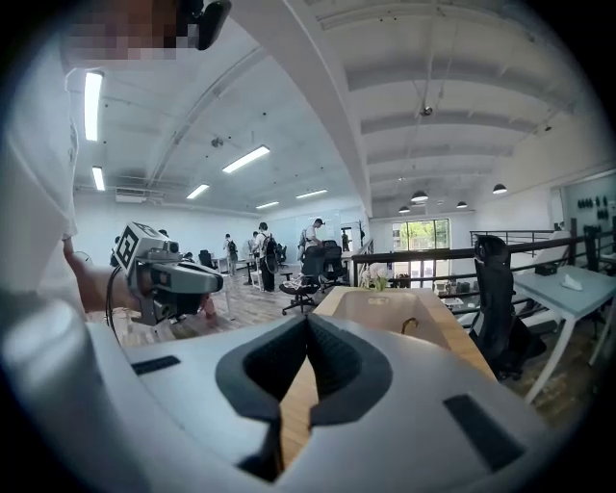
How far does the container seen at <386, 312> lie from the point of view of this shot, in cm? 45.7 cm
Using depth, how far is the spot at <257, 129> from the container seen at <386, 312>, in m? 3.655 m
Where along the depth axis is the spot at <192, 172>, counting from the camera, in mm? 3533 mm
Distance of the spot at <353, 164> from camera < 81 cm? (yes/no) no
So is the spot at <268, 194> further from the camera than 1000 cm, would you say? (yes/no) no
